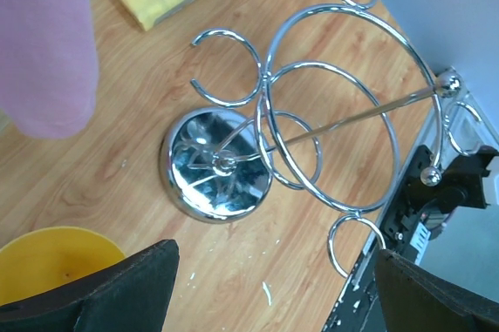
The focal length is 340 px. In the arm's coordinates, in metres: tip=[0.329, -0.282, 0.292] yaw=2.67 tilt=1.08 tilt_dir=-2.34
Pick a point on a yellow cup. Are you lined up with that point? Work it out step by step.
Yellow cup: pixel (48, 258)
Where the gripper would land if it went straight down: (160, 249)
Gap right in the picture ≈ -0.099 m
Gap up in the picture ≈ -0.009 m
Picture right, in the arm's axes = (cos(yaw), sin(yaw)) = (cos(2.67), sin(2.67)) = (-0.891, 0.454)
Picture up, in the arm's axes = (-sin(yaw), cos(yaw)) = (-0.454, -0.891)
Move = gap right × picture right + gap up × picture up = -0.099 × (-0.891, 0.454) + (-0.009) × (-0.454, -0.891) = (0.092, -0.037) m
New position = tip + move = (0.329, -0.282) + (0.092, -0.037) = (0.421, -0.319) m
Length of the move = √(0.092² + (-0.037)²) = 0.099 m
Lined up (within 0.02 m)? 0.099 ≥ 0.02, so no
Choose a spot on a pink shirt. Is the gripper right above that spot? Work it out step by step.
Pink shirt: pixel (44, 57)
Where the gripper would land if it went straight down: (160, 249)
Gap right in the picture ≈ -0.099 m
Gap up in the picture ≈ 0.089 m
Picture right, in the arm's axes = (cos(yaw), sin(yaw)) = (cos(2.67), sin(2.67)) = (-0.891, 0.454)
Picture up, in the arm's axes = (-sin(yaw), cos(yaw)) = (-0.454, -0.891)
Move = gap right × picture right + gap up × picture up = -0.099 × (-0.891, 0.454) + 0.089 × (-0.454, -0.891) = (0.048, -0.124) m
New position = tip + move = (0.329, -0.282) + (0.048, -0.124) = (0.377, -0.406) m
Length of the move = √(0.048² + (-0.124)²) = 0.133 m
Lined up (within 0.02 m)? 0.133 ≥ 0.02, so no
